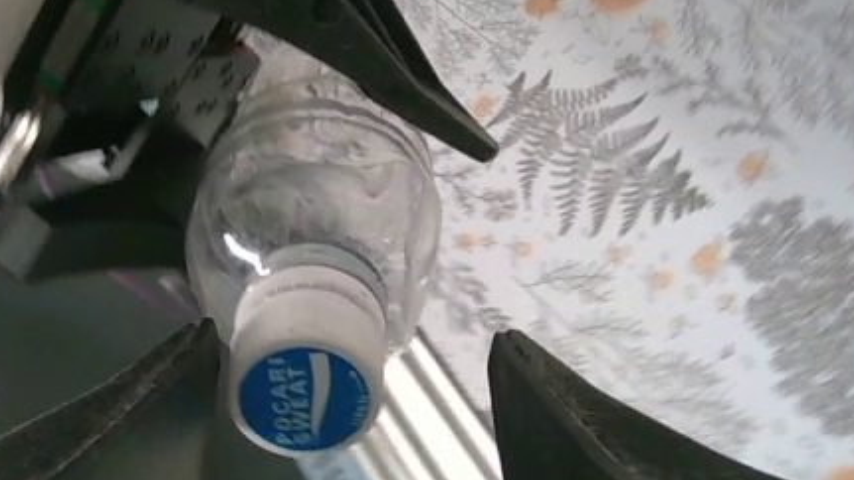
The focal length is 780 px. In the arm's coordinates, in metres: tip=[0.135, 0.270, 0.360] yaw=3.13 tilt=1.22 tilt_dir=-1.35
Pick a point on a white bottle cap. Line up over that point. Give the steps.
White bottle cap: pixel (310, 324)
Where the gripper would land: (351, 341)
Error right in the picture ≈ -0.001 m
Error up in the picture ≈ 0.002 m
Picture right, in the arm's axes = (cos(yaw), sin(yaw)) = (cos(3.13), sin(3.13)) = (-1.000, 0.012)
Picture up, in the arm's axes = (-sin(yaw), cos(yaw)) = (-0.012, -1.000)
Move = error right · picture right + error up · picture up = -0.001 · (-1.000, 0.012) + 0.002 · (-0.012, -1.000) = (0.001, -0.002) m
Goal = tip + move = (0.135, 0.270) + (0.001, -0.002) = (0.136, 0.268) m
Distance to move = √(0.001² + (-0.002)²) = 0.002 m
Lined up before moving (within 0.02 m)? 0.002 < 0.02, so yes
